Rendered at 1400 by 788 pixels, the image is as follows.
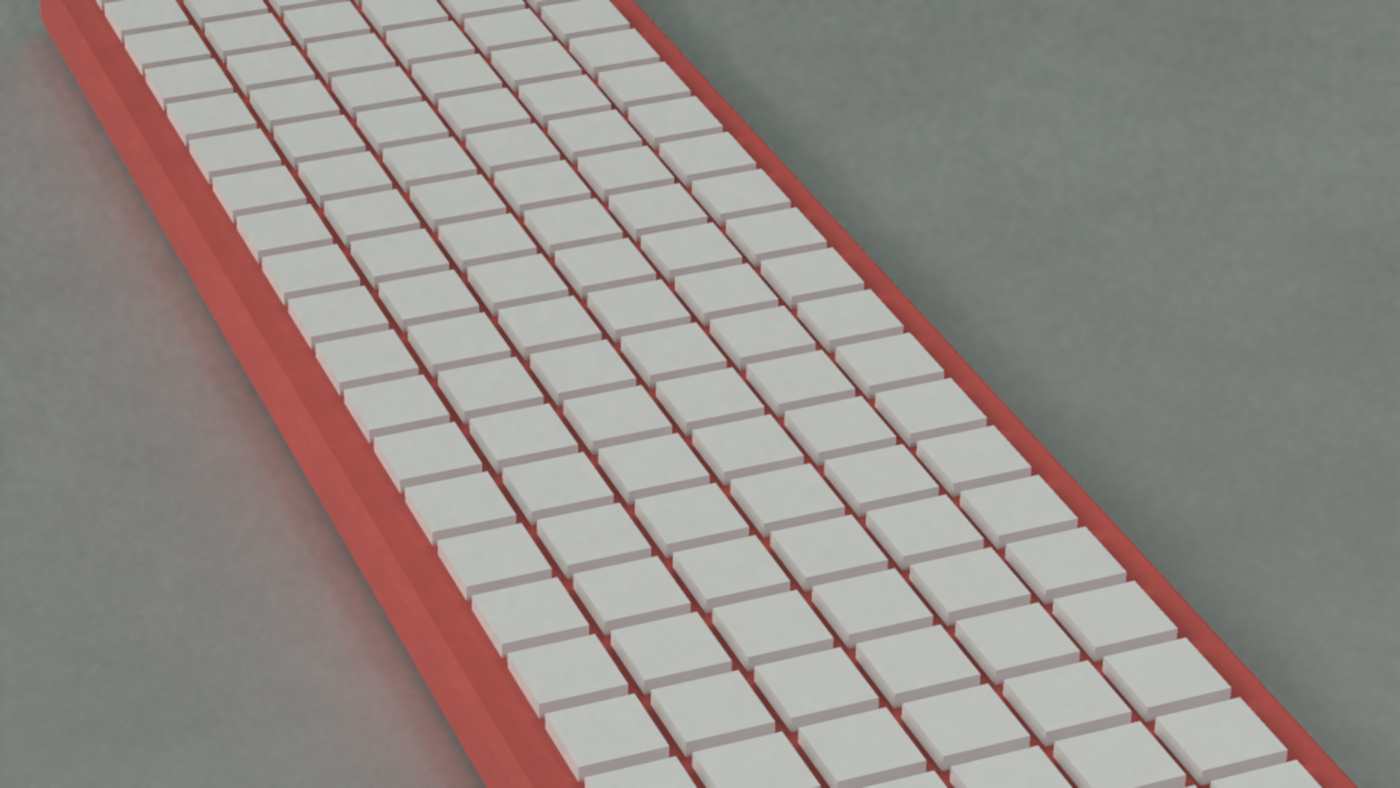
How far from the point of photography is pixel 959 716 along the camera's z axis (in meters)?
0.608

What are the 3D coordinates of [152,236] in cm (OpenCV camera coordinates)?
(-11.9, -3.4, 78.7)

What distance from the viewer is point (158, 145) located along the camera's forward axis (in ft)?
2.602

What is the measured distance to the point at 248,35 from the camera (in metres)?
0.835

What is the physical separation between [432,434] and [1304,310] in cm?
19.6

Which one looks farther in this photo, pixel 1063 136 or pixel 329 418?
pixel 1063 136

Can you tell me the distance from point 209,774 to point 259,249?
6.22 inches

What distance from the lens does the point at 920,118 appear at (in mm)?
839

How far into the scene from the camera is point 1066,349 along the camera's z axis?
748mm

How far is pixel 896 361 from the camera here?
27.93 inches

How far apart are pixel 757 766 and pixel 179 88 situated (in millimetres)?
281

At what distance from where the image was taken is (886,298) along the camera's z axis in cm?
73.7

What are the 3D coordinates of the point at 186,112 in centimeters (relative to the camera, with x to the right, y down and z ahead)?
(-11.3, -6.2, 80.1)

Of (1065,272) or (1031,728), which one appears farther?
(1065,272)

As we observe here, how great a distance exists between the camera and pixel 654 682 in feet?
2.025

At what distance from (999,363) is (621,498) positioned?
0.107 metres

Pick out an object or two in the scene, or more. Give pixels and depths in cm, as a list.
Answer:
- keyboard (645, 417): 69.0 cm

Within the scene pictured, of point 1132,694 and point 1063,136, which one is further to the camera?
point 1063,136
